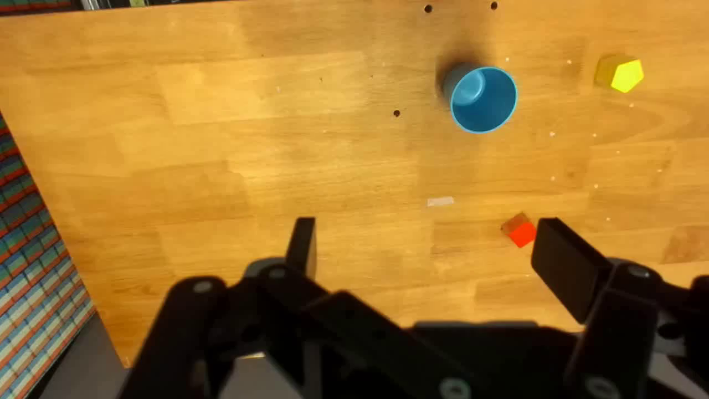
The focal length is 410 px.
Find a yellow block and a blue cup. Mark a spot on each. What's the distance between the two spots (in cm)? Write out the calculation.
Yellow block: at (618, 71), depth ≈ 50.2 cm
Blue cup: at (478, 87), depth ≈ 54.3 cm
Difference in the image plane ≈ 16.0 cm
Depth difference = 54.3 - 50.2 = 4.1 cm
Straight-line distance = √(difference in the image plane² + depth difference²) = √(16.0² + 4.1²) = 16.5 cm
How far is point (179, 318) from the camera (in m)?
0.094
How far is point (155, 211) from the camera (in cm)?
60.9
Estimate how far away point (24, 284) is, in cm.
89.9
